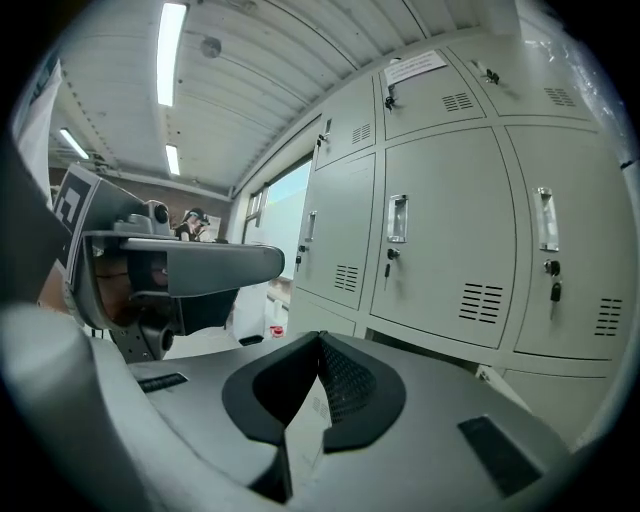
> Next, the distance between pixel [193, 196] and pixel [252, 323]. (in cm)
411.9 centimetres.
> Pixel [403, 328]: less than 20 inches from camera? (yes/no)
Yes.
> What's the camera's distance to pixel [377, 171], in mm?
342 millimetres.
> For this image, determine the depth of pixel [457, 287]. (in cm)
20.2 centimetres.
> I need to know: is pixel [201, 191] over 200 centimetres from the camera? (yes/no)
Yes.
